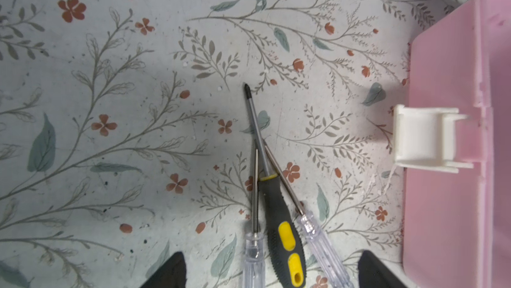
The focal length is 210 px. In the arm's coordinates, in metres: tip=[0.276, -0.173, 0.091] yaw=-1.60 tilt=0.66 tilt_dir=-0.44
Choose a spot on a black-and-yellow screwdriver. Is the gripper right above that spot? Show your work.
Black-and-yellow screwdriver: at (284, 243)
Where the gripper would land: (240, 224)
Offset right in the image: about 0.029 m
Offset up in the image: about -0.010 m
Image right, in the arm's axes = (cos(yaw), sin(yaw)) = (cos(-1.60), sin(-1.60)) = (-0.029, -1.000)
Image up, in the arm's axes = (-sin(yaw), cos(yaw)) = (1.000, -0.029)
Move = offset right * image right + offset up * image up = 0.029 * (-0.029, -1.000) + (-0.010) * (1.000, -0.029) = (-0.011, -0.029) m
New position = tip + move = (0.276, -0.173) + (-0.011, -0.029) = (0.265, -0.202) m
Length of the move = sqrt((-0.011)^2 + (-0.029)^2) = 0.031 m
Lined up (within 0.02 m)? 0.031 >= 0.02, so no
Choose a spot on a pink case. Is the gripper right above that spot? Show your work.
Pink case: at (486, 220)
Where the gripper would land: (240, 224)
Offset right in the image: about 0.165 m
Offset up in the image: about 0.006 m
Image right, in the arm's axes = (cos(yaw), sin(yaw)) = (cos(-1.60), sin(-1.60)) = (-0.029, -1.000)
Image up, in the arm's axes = (-sin(yaw), cos(yaw)) = (1.000, -0.029)
Move = offset right * image right + offset up * image up = 0.165 * (-0.029, -1.000) + 0.006 * (1.000, -0.029) = (0.001, -0.165) m
New position = tip + move = (0.276, -0.173) + (0.001, -0.165) = (0.277, -0.338) m
Length of the move = sqrt(0.001^2 + (-0.165)^2) = 0.165 m
Lined up (within 0.02 m)? 0.165 >= 0.02, so no
